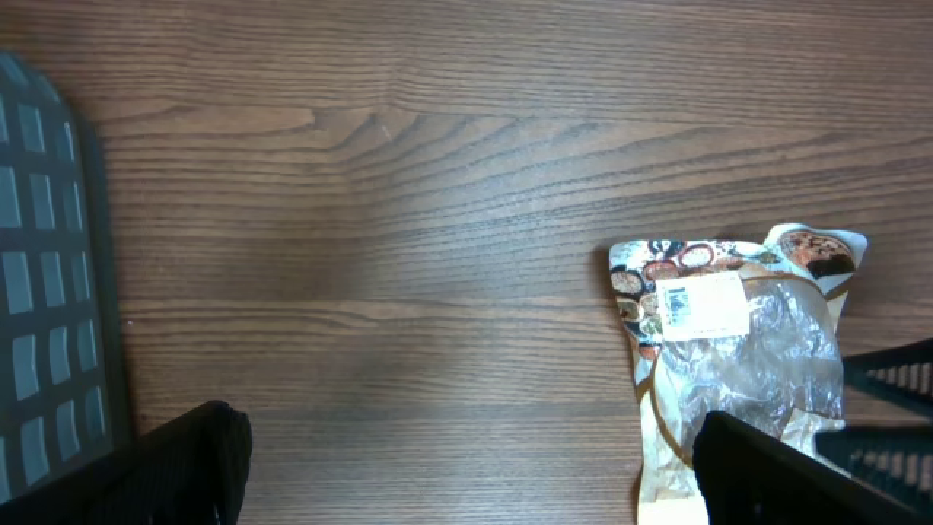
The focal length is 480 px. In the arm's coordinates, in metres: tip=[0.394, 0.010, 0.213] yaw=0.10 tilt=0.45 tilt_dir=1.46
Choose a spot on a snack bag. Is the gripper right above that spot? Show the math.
Snack bag: at (731, 304)
Where the gripper would land: (434, 310)
Offset right in the picture ≈ 0.179 m
Offset up in the picture ≈ 0.009 m
Picture right, in the arm's axes = (cos(yaw), sin(yaw)) = (cos(0.10), sin(0.10)) = (0.995, 0.100)
Picture up, in the arm's axes = (-sin(yaw), cos(yaw)) = (-0.100, 0.995)
Move = offset right · picture right + offset up · picture up = 0.179 · (0.995, 0.100) + 0.009 · (-0.100, 0.995) = (0.177, 0.027) m
New position = tip + move = (0.394, 0.010) + (0.177, 0.027) = (0.571, 0.037) m
Length of the move = √(0.177² + 0.027²) = 0.179 m
Lined up (within 0.02 m)? 0.179 ≥ 0.02, so no
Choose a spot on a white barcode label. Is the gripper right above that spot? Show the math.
White barcode label: at (701, 301)
Where the gripper would land: (434, 310)
Offset right in the picture ≈ 0.162 m
Offset up in the picture ≈ 0.011 m
Picture right, in the arm's axes = (cos(yaw), sin(yaw)) = (cos(0.10), sin(0.10)) = (0.995, 0.100)
Picture up, in the arm's axes = (-sin(yaw), cos(yaw)) = (-0.100, 0.995)
Move = offset right · picture right + offset up · picture up = 0.162 · (0.995, 0.100) + 0.011 · (-0.100, 0.995) = (0.160, 0.027) m
New position = tip + move = (0.394, 0.010) + (0.160, 0.027) = (0.554, 0.037) m
Length of the move = √(0.160² + 0.027²) = 0.162 m
Lined up (within 0.02 m)? 0.162 ≥ 0.02, so no
